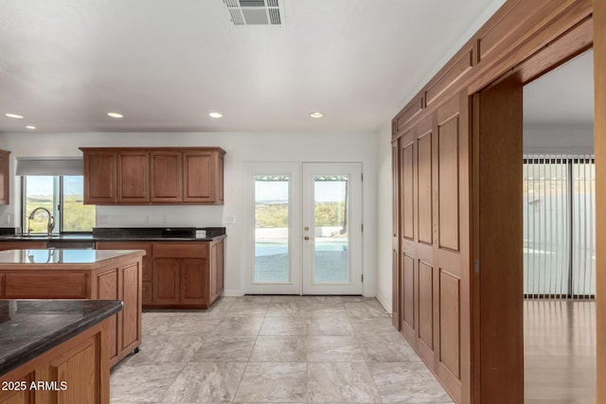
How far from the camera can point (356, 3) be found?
1.87 metres

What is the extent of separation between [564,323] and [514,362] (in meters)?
2.59

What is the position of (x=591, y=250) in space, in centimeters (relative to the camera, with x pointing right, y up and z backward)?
(417, -70, -491)

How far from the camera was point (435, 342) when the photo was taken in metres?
2.65

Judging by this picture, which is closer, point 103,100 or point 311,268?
point 103,100

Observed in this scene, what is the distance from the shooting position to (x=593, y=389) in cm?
245

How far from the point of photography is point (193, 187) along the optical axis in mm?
4730

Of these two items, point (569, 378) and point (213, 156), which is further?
point (213, 156)

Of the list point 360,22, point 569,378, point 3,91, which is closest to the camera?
point 360,22

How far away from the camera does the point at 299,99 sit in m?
3.56

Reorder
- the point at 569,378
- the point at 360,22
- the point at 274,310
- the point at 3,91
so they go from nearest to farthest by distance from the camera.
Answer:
the point at 360,22, the point at 569,378, the point at 3,91, the point at 274,310

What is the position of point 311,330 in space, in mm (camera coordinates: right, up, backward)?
(86, -1384, -3643)

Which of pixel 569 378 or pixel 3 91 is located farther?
pixel 3 91

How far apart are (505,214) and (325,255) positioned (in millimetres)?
3308

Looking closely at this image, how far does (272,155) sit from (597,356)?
4437mm

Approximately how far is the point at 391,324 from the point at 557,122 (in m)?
3.78

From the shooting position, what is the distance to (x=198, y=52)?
2.49 metres

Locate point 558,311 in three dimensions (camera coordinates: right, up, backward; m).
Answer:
(3.32, -1.43, -4.41)

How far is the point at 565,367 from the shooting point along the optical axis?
280cm

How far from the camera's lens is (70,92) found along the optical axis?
132 inches

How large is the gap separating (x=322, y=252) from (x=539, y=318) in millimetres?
2857

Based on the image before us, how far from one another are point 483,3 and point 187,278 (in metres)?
4.14

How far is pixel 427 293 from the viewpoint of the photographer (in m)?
2.82
